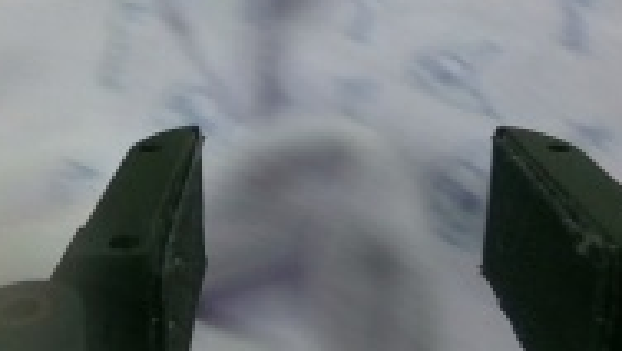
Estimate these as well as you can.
Operator: Need the closer of point (243, 230) and point (100, 326) to the camera.
Robot: Point (100, 326).
Operator: Which is at a greater distance from the camera, point (411, 107) or point (177, 339)?
Robot: Point (411, 107).
Operator: What's the distance from my viewpoint to point (607, 84)? Report lengths in cm.
Robot: 20.0cm.
Operator: Can you tell how far point (352, 326) is from the camera? Report lengths in cm.
Robot: 16.8cm.
